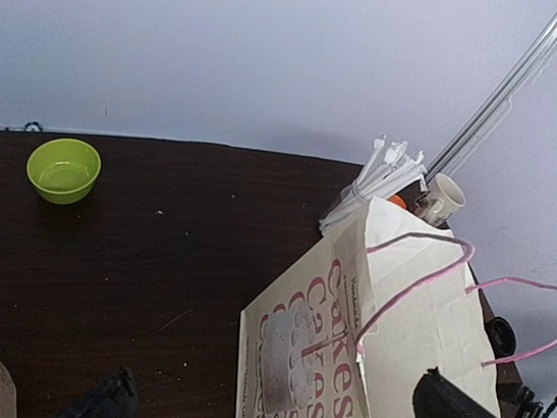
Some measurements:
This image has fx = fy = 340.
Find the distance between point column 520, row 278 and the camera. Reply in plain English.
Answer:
From the lens, point column 520, row 278 is about 27.8 in away.
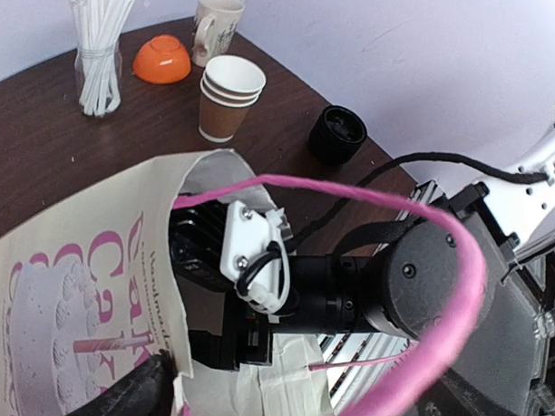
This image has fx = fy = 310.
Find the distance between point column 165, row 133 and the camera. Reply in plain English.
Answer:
From the lens, point column 165, row 133 is about 17.9 in away.
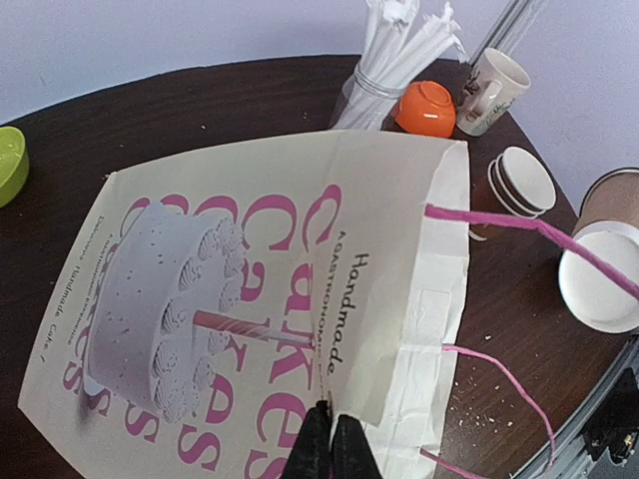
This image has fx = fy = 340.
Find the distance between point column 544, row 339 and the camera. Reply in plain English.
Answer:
From the lens, point column 544, row 339 is about 15.8 in away.
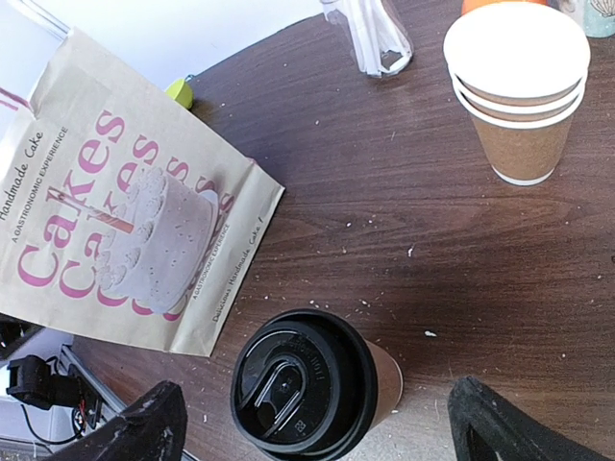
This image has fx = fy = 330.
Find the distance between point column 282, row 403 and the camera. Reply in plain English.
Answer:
From the lens, point column 282, row 403 is about 5.8 in away.
